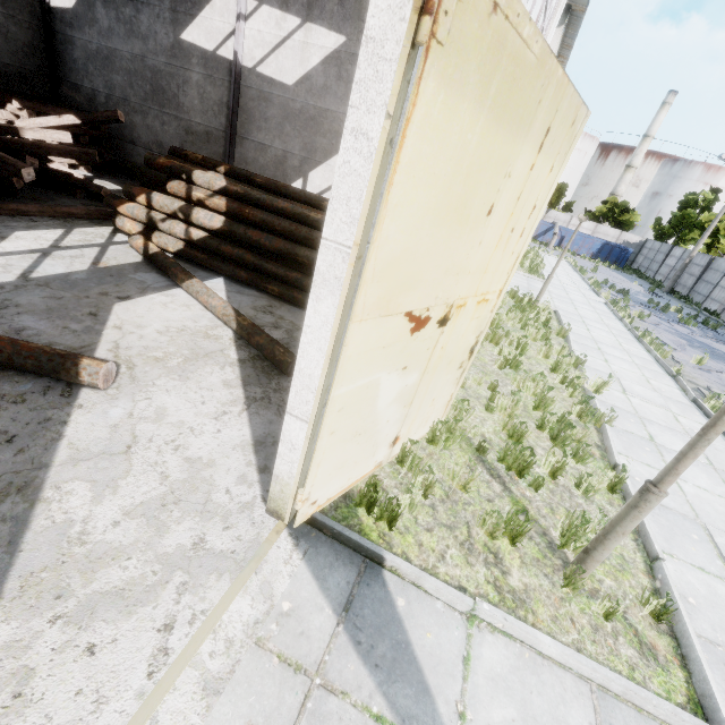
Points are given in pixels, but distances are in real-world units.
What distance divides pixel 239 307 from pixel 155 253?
2178 millimetres

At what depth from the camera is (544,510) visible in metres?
4.45

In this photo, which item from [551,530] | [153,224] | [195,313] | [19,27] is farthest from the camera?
[19,27]

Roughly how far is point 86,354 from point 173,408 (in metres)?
1.50

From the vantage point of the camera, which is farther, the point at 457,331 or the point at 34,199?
the point at 34,199

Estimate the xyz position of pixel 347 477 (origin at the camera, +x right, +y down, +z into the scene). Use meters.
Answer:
(-0.15, 1.13, 3.55)

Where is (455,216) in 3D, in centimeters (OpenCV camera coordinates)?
(66, -102, 255)

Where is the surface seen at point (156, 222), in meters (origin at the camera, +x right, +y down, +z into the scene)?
(-4.44, -3.02, 7.82)

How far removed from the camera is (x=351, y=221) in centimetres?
202

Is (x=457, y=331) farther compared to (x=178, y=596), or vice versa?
(x=457, y=331)

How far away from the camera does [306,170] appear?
1123cm

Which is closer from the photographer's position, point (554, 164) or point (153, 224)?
point (554, 164)

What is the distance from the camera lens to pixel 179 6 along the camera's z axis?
1077cm

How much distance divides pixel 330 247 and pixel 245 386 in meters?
3.17

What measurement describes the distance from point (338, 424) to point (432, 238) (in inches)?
60.2

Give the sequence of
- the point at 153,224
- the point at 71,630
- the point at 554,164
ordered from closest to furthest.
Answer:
the point at 71,630 < the point at 554,164 < the point at 153,224

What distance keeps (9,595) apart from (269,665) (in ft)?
5.69

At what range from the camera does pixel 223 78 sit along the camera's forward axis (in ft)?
36.4

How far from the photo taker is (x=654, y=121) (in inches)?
2420

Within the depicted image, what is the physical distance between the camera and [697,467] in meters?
6.39

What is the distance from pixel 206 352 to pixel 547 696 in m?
5.16

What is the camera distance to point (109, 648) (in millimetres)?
2242

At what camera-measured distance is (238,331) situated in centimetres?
574
